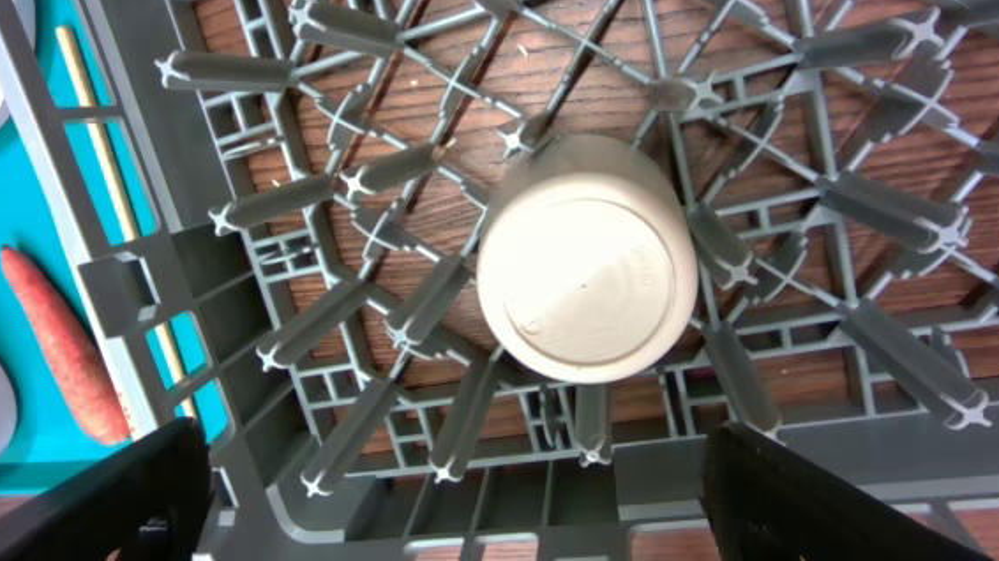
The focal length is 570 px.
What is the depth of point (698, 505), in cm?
21.8
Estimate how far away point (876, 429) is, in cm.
22.6
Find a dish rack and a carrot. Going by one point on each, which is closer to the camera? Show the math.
Dish rack: at (572, 484), depth ≈ 25.6 cm
Carrot: at (66, 343), depth ≈ 32.4 cm
Depths: 25.6 < 32.4
Closer: dish rack
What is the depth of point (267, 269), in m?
0.286
